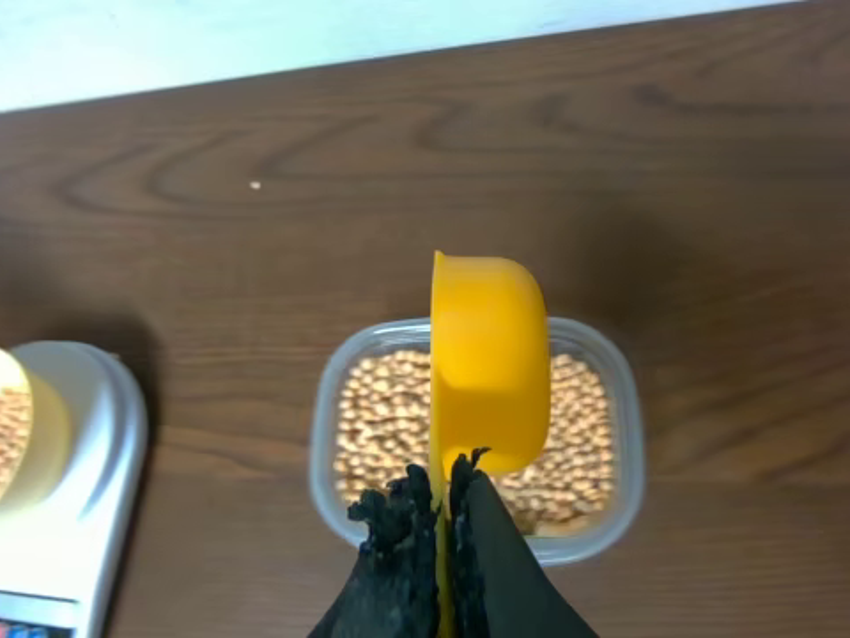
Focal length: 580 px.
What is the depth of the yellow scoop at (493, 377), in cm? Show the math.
Physical size: about 2.9 cm
Edges: (432, 377), (547, 378)
Apparent size = sqrt((547 - 432)^2 + (378 - 377)^2) = 115 px
Distance from the camera = focal length * physical size / apparent size = 580 * 2.9 / 115 = 14.6 cm
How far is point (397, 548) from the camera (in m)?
0.074
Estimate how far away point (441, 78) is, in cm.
47.2
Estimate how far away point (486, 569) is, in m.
0.065
